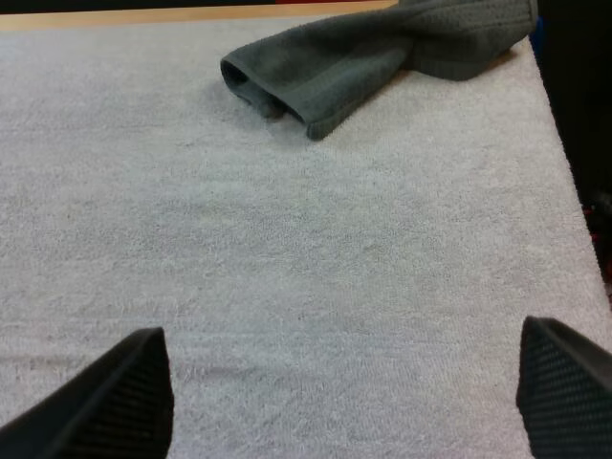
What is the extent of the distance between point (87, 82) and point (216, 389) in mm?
399

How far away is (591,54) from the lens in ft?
3.155

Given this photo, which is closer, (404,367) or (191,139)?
(404,367)

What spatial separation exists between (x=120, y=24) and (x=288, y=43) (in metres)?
0.268

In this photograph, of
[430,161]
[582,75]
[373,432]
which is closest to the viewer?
[373,432]

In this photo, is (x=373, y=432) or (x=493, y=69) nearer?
(x=373, y=432)

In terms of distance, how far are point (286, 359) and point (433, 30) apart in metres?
0.342

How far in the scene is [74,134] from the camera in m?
0.554

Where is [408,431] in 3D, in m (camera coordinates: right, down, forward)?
(0.055, 0.110, 0.333)

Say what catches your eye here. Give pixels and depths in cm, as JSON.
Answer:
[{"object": "crumpled towel", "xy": [368, 57], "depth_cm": 54.2}]

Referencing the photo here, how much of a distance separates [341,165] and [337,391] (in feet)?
0.679

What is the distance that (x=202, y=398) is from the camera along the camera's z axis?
359 mm

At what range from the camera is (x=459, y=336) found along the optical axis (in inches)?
14.63

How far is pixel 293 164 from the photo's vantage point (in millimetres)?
497

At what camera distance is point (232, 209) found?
467 mm

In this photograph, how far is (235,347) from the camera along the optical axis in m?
0.381

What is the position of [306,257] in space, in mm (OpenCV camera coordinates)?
(-5, 14, 426)

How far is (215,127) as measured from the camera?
0.542m
